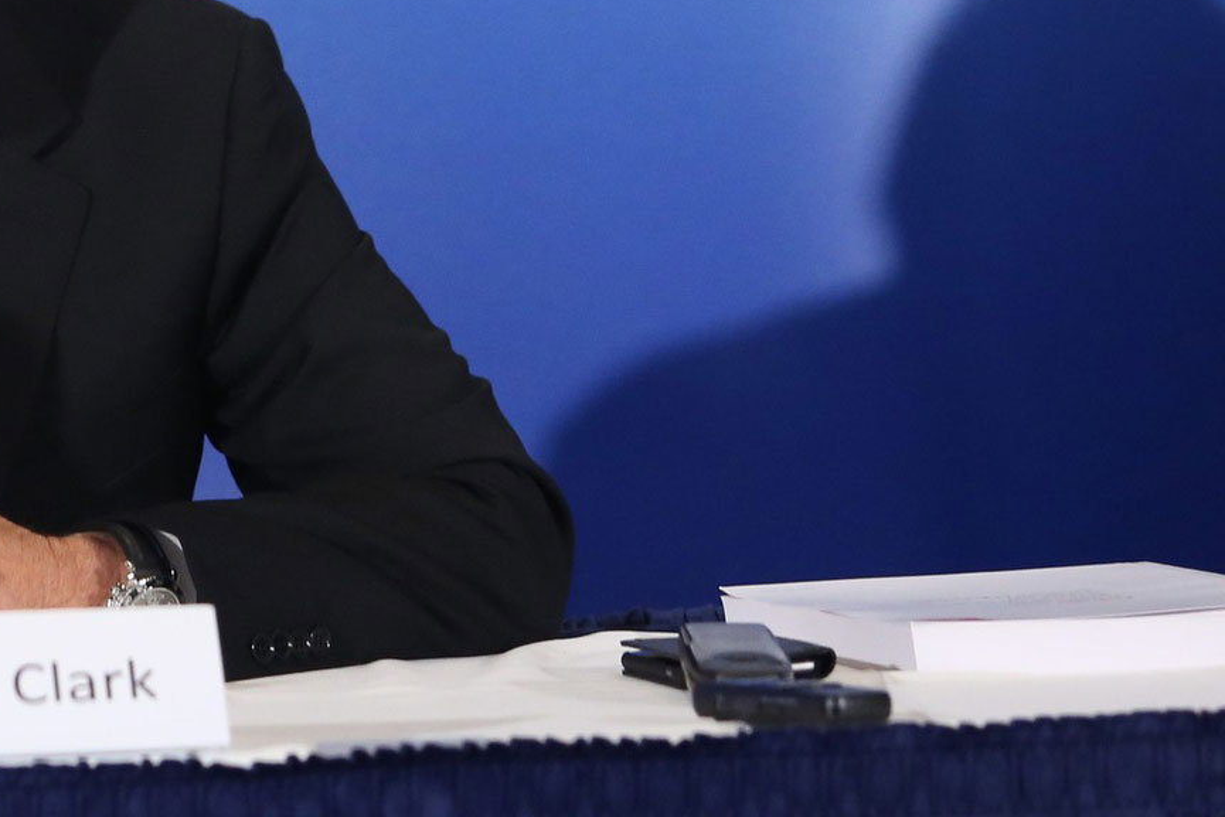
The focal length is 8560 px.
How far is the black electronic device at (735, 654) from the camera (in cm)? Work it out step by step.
Opposite edges: (681, 660), (787, 656)
Actual size ≈ 4.5 cm
Size in the image = √((787 − 681)² + (660 − 656)²) = 106 px
Distance = focal length × actual size ÷ size in the image = 8560 × 4.5 ÷ 106 = 363.4 cm
